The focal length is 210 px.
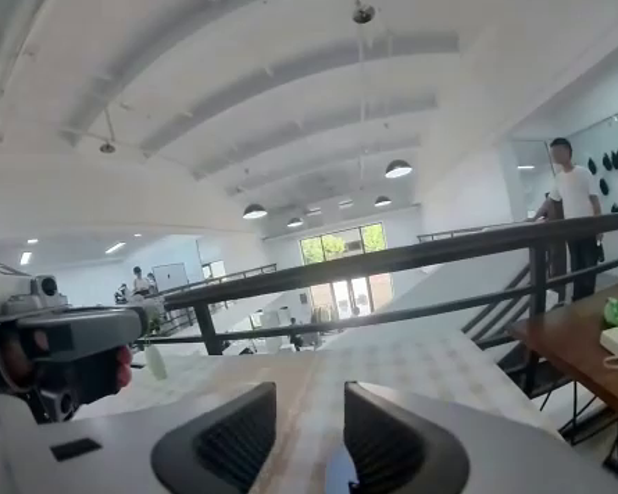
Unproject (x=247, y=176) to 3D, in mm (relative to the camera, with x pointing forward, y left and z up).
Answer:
(5621, 1647, 1939)

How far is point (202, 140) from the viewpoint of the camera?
12.486 ft

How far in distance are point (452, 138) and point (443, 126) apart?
1.200 ft

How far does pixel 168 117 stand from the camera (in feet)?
9.50

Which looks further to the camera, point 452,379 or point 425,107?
point 425,107

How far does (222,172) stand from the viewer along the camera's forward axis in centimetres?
502.4

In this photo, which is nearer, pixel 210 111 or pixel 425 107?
pixel 210 111

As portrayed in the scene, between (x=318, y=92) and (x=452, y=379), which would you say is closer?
(x=452, y=379)

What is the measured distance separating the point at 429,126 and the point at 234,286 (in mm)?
5522

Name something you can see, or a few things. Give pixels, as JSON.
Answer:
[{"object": "blue plate", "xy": [338, 484]}]

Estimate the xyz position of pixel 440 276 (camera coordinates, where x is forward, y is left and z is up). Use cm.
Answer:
(198.5, -138.5, -27.7)

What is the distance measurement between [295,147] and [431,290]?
4246 mm

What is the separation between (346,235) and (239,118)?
185.33 inches

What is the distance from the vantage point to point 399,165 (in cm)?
370.7

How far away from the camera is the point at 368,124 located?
4291 millimetres

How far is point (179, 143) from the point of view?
3.61 m

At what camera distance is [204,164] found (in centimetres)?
465.9

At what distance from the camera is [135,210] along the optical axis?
130.06 inches
